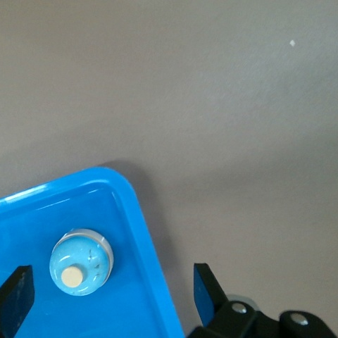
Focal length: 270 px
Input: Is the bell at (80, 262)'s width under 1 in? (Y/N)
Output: N
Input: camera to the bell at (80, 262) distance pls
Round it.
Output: I'd say 10 in.
